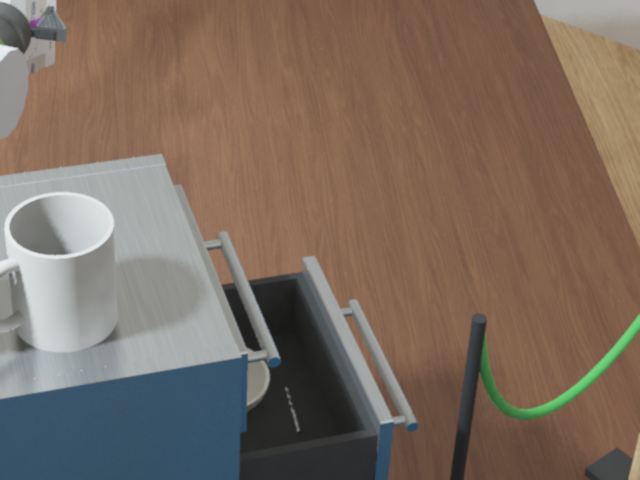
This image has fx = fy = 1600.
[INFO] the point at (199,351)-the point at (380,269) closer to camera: The point at (199,351).
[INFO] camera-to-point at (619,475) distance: 6.0 ft.
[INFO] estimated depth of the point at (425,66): 8.3 ft.
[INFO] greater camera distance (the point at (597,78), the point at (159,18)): The point at (597,78).
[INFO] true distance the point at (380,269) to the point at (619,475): 1.5 ft.
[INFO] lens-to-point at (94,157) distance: 7.5 ft.
